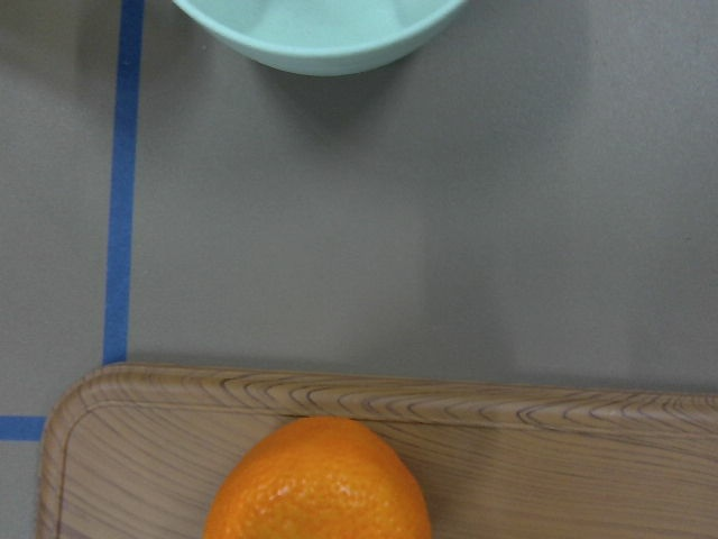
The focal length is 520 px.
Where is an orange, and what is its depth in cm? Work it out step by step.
Pixel: (322, 477)
Opposite edges: (227, 477), (413, 477)
Apparent span = 413 − 227 = 186 px
True span ≈ 5.9 cm
Depth = focal length × true span / apparent span = 520 × 5.9 / 186 = 16.5 cm
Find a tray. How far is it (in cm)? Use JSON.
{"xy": [509, 460], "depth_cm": 19.5}
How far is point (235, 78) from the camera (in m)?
0.22
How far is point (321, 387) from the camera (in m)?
0.20
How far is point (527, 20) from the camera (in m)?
0.22
